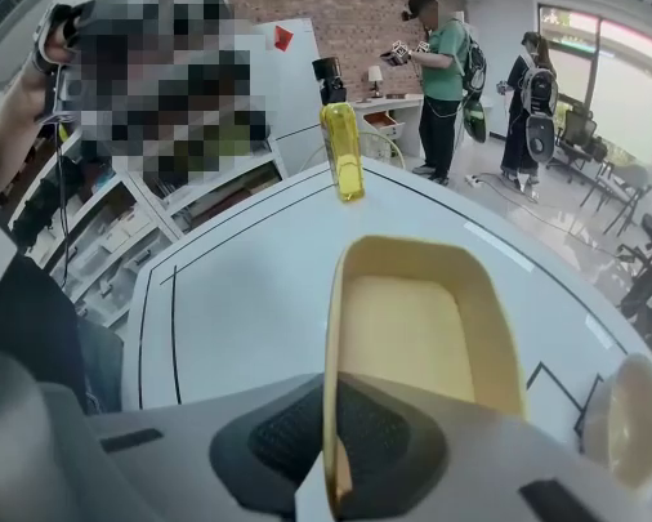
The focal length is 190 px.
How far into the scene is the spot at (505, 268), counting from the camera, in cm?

Estimated at 16.9 cm.

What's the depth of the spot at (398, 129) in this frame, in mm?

I'd say 1613 mm.

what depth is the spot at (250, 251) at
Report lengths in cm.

Around 28.9 cm.

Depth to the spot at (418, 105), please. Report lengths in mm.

That's 1713 mm.

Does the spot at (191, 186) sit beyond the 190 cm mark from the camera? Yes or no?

No

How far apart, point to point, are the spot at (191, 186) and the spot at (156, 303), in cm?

Approximately 147.4 cm.

